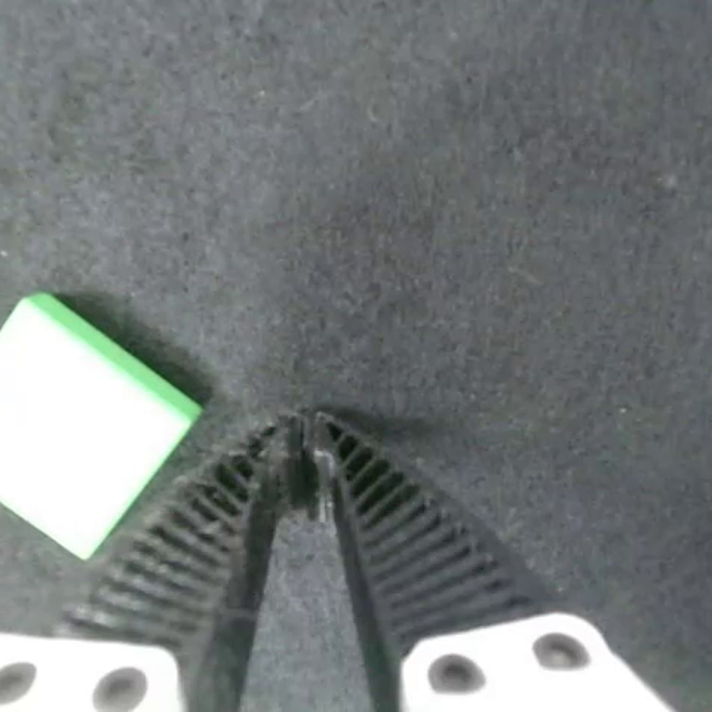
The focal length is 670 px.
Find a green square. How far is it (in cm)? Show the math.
Position in the image: (60, 423)
Endpoints: (2, 502), (118, 347)
Apparent size = √((118 - 2)² + (502 - 347)²) = 194 px
Real size ≈ 3.6 cm
Distance from the camera = focal length × real size / apparent size = 670 × 3.6 / 194 = 12.4 cm
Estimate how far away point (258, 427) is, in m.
0.121
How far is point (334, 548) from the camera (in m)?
0.128
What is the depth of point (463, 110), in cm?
11.1
